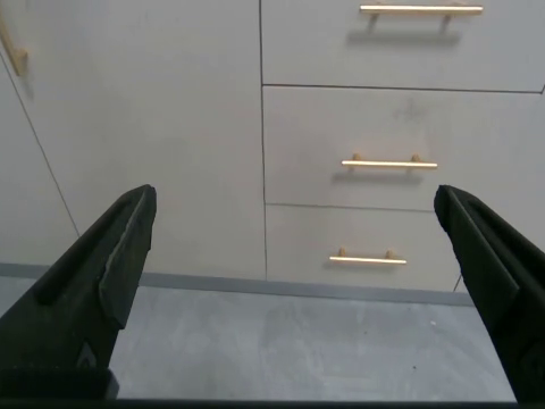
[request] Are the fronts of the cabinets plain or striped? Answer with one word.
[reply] Plain
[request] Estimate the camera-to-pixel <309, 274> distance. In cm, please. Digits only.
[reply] 77.9
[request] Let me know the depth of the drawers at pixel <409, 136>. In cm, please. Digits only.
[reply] 58.2
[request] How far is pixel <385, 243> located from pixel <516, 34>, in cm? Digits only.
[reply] 39.1
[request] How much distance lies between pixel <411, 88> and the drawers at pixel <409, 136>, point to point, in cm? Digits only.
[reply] 7.8
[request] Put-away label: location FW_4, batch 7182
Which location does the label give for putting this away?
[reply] The label gives the location as FW_4.
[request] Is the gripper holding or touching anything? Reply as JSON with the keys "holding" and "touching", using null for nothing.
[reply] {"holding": null, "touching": null}
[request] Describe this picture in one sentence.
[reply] Two black gripper fingers reach in from the sides in front of pale cabinets with gold bar handles, above a grey floor.
